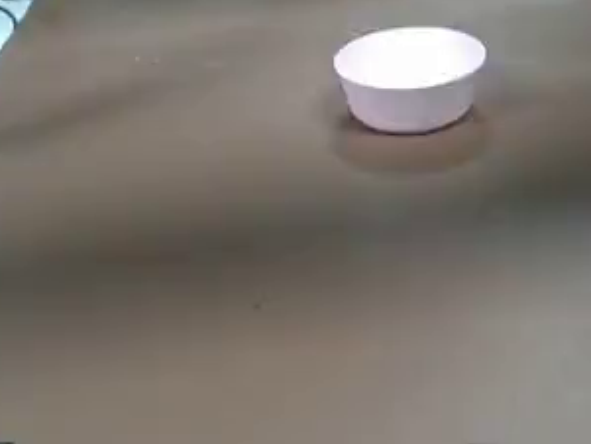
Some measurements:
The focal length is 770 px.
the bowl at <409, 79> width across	0.10 m.
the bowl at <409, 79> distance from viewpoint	0.62 m.
